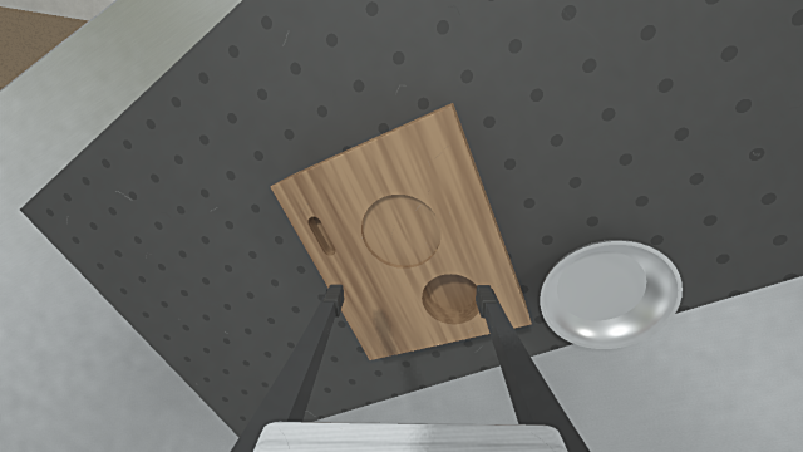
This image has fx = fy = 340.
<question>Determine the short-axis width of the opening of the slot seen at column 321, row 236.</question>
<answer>0.9 centimetres</answer>
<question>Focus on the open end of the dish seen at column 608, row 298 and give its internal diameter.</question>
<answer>7.8 centimetres</answer>
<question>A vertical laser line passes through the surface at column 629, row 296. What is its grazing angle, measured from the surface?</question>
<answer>90 degrees</answer>
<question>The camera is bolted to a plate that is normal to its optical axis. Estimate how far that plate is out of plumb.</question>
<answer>65 degrees</answer>
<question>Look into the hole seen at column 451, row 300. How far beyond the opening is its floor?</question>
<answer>1.8 centimetres</answer>
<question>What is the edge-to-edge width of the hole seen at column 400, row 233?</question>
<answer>5.0 centimetres</answer>
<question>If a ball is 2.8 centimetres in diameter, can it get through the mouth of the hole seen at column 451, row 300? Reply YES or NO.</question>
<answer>YES</answer>
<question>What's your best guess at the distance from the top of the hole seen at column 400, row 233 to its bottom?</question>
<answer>0.4 centimetres</answer>
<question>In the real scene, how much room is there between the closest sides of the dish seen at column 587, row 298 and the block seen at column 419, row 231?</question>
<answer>0.9 centimetres</answer>
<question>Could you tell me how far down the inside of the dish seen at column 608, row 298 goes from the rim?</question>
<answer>1.3 centimetres</answer>
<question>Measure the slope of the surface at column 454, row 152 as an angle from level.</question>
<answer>0 degrees</answer>
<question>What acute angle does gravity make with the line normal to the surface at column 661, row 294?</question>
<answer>45 degrees</answer>
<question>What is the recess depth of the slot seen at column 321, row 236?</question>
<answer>0.9 centimetres</answer>
